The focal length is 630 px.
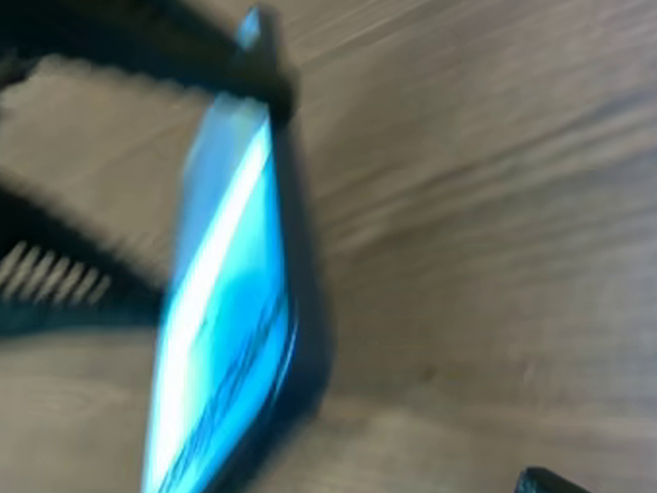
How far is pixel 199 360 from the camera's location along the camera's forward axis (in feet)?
0.429

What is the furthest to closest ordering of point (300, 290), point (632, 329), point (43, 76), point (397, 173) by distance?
1. point (43, 76)
2. point (397, 173)
3. point (632, 329)
4. point (300, 290)

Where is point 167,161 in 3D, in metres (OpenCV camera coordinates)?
(-0.129, -0.068, 0.487)

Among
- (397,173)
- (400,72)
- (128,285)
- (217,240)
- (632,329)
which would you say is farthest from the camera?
(400,72)

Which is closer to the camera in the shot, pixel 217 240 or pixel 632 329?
pixel 217 240

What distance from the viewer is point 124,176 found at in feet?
1.734

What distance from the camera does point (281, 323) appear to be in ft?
0.326

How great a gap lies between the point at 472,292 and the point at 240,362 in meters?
0.181

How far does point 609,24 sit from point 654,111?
48 millimetres

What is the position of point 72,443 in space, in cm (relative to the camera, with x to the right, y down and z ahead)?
(-18.7, 14.5, 43.1)

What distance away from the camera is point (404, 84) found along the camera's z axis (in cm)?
34.6

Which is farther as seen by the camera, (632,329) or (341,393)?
(341,393)

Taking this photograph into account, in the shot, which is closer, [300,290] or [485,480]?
[300,290]

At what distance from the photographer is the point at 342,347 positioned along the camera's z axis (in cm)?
30.7

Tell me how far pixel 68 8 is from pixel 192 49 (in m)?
0.026

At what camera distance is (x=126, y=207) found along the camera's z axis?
19.88 inches

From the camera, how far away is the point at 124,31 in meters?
0.115

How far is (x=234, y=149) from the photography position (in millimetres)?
162

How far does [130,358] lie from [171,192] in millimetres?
129

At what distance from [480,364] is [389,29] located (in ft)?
0.665

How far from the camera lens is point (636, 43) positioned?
0.889 feet

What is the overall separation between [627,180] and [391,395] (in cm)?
12.2

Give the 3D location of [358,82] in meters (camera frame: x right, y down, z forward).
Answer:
(0.015, -0.093, 0.371)
